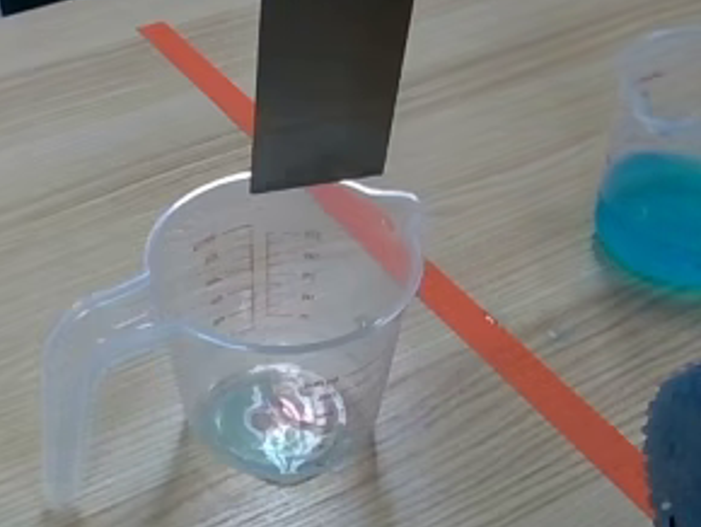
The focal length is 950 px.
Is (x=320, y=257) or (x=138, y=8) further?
(x=138, y=8)

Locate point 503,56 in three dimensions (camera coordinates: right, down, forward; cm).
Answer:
(9.1, -12.4, 61.6)

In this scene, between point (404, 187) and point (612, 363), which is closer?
point (612, 363)

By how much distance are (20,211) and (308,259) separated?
0.19 meters

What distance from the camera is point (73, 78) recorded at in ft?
1.89

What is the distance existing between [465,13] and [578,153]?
16.3cm

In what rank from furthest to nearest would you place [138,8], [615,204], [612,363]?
1. [138,8]
2. [615,204]
3. [612,363]

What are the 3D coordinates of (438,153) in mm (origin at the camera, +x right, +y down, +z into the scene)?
(45, -58, 534)

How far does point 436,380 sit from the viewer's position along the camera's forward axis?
0.41 meters

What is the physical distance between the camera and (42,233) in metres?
0.47

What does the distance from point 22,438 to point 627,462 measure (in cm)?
23.8

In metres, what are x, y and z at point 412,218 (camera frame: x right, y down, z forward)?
(0.020, -0.015, 0.338)

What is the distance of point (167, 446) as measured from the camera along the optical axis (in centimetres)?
37.1

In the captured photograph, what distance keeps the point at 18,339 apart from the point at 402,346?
171 millimetres

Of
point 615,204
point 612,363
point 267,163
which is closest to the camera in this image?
point 267,163

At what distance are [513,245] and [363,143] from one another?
0.21 metres

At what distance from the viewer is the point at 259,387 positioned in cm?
31.3

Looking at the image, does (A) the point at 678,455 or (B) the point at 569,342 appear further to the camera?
(B) the point at 569,342

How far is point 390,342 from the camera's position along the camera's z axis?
332mm

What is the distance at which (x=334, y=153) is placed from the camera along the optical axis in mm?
278

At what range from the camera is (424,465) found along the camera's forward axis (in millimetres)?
375

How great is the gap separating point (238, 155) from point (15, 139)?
0.13m

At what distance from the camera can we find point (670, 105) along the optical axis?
0.47m
